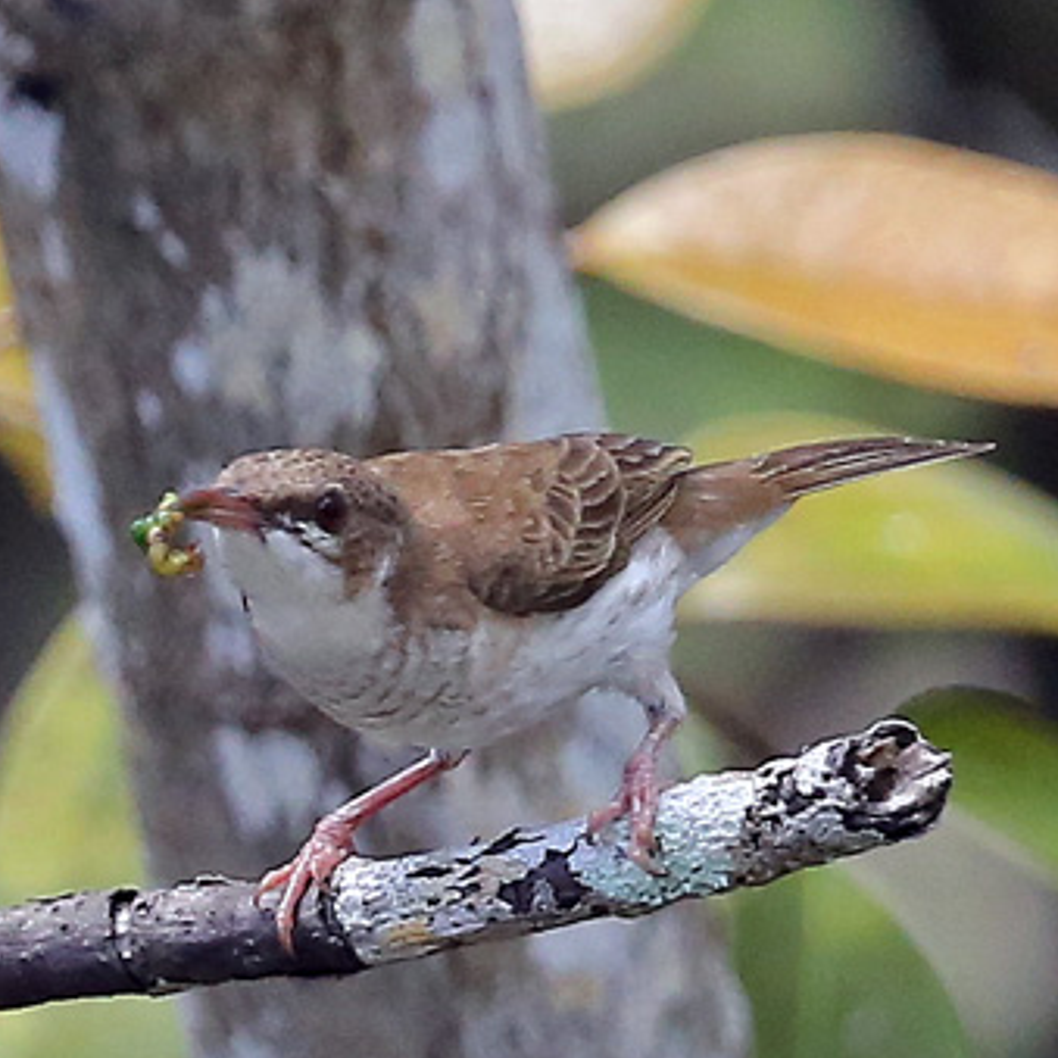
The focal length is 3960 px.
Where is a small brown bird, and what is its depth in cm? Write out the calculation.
Location: (494, 591)
Opposite edges: (263, 647), (981, 447)
Span in the image = sqrt((981 - 263)^2 + (647 - 447)^2) = 745 px
Actual span: about 10.2 cm
Depth = focal length * actual span / span in the image = 3960 * 10.2 / 745 = 54.2 cm
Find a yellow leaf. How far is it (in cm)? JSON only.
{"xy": [931, 273], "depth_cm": 70.6}
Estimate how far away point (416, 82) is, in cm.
59.8
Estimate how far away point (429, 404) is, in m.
0.613
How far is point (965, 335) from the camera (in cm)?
70.0
